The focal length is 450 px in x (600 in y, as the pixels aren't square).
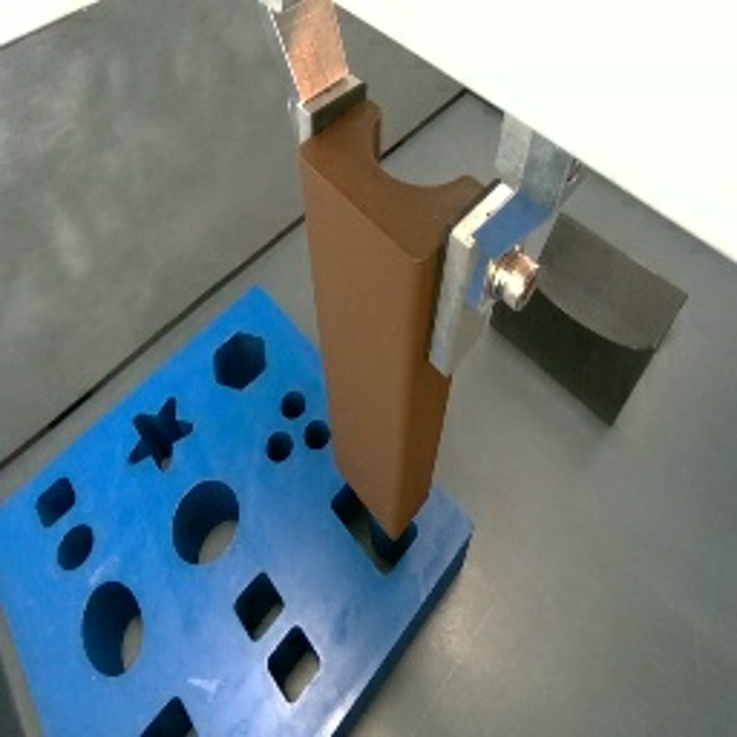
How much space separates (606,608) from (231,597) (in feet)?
0.799

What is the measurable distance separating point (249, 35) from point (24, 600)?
412mm

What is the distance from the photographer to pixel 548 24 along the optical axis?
0.227 ft

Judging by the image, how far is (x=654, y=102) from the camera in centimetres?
6.2

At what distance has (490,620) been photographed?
0.299m

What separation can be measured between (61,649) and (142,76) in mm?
357

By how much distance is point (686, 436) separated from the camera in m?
0.353

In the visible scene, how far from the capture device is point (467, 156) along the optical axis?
0.532 m

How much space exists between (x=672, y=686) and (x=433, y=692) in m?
0.148

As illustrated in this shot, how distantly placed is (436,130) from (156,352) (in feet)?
1.249

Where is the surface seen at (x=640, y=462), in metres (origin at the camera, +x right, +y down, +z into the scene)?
(0.217, 0.052, 0.346)

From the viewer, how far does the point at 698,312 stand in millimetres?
410

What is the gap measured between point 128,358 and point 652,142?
1.436 feet

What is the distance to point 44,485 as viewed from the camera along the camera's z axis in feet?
1.000

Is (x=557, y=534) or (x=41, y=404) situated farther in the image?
(x=41, y=404)

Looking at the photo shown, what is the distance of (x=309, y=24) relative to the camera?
122mm

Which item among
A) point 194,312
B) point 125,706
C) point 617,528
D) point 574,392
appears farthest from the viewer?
point 194,312

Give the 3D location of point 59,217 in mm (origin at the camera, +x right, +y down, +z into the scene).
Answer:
(-256, -99, 380)

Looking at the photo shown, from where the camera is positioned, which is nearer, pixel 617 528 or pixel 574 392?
pixel 617 528

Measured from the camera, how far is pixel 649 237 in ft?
1.502

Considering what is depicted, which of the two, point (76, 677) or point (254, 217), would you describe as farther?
point (254, 217)

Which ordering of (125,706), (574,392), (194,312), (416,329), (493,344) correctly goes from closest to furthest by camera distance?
(416,329) → (125,706) → (574,392) → (493,344) → (194,312)

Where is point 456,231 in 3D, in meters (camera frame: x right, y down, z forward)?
(0.023, -0.025, 0.106)
